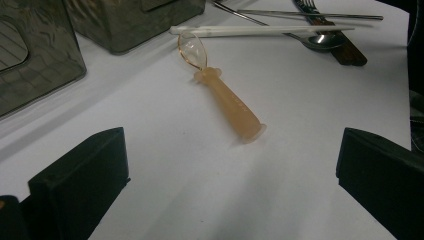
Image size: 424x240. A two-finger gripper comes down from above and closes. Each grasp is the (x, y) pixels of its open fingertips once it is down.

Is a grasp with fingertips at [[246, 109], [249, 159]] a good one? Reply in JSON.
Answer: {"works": false, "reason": "finger_hits_object"}

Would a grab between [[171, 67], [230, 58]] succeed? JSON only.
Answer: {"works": false, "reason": "misses"}

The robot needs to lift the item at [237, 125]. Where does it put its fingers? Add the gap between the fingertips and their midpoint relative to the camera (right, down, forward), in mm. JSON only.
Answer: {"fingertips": [[205, 107], [245, 97]], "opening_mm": 39, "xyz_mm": [12, -15, 188]}

